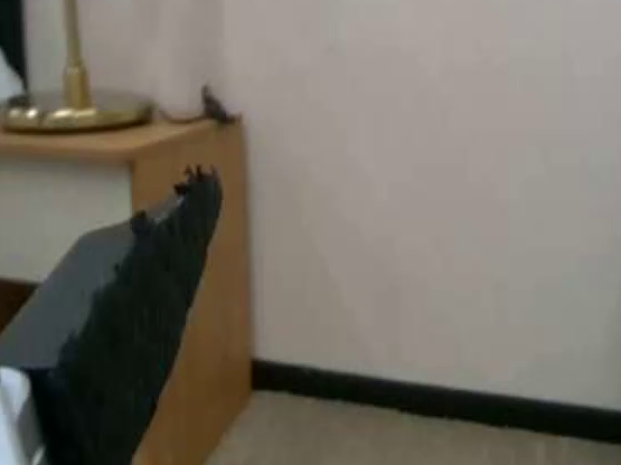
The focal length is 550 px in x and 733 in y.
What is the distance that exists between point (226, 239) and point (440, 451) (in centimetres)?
49.2

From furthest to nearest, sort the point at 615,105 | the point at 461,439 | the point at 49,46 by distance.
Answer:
the point at 49,46
the point at 461,439
the point at 615,105

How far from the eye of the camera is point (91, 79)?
3.959ft

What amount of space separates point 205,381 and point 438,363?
432 millimetres

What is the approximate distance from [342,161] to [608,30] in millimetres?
506

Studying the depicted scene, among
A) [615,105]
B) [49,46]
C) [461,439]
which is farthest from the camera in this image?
[49,46]

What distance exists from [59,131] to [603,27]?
87.8 cm

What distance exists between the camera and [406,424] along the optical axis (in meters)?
1.06

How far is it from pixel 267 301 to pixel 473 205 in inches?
17.65

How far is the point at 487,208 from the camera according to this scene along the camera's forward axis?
0.96 metres

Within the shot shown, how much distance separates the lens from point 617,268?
900 mm

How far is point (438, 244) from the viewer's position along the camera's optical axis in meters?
1.01

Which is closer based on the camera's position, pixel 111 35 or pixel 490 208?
pixel 490 208

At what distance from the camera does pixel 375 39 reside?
0.98 m

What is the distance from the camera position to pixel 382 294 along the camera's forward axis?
1066 millimetres

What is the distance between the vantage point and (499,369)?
3.319ft

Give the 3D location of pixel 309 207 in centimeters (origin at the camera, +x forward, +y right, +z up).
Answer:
(108.5, 0.2, 3.8)

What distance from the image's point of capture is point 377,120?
100.5 cm

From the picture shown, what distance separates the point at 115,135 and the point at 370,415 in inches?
23.82

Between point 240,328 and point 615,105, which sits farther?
point 240,328

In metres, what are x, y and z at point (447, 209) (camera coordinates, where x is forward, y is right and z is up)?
(0.990, 0.256, 0.032)

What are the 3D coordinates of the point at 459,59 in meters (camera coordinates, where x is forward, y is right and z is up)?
(0.931, 0.265, 0.231)

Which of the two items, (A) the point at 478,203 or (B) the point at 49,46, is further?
(B) the point at 49,46
